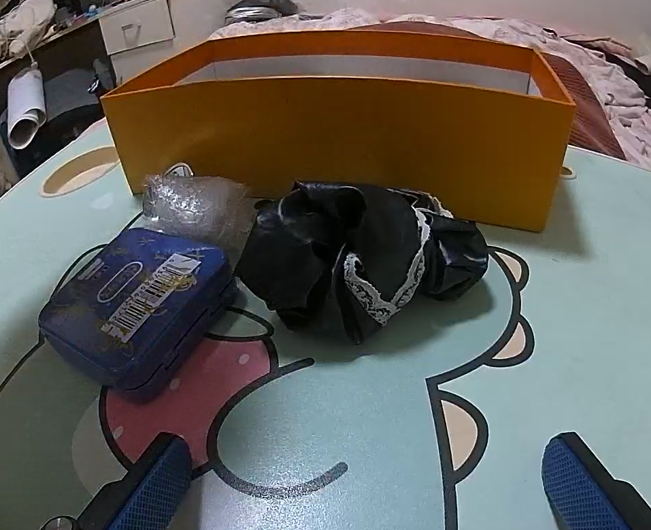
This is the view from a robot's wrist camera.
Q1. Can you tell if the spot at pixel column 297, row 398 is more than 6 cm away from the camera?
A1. Yes

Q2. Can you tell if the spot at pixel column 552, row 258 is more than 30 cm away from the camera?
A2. No

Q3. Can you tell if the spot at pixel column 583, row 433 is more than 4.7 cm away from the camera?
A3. Yes

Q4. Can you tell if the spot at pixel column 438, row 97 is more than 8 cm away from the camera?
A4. Yes

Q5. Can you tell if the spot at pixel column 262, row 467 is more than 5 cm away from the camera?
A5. Yes

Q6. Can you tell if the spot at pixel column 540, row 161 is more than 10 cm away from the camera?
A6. Yes

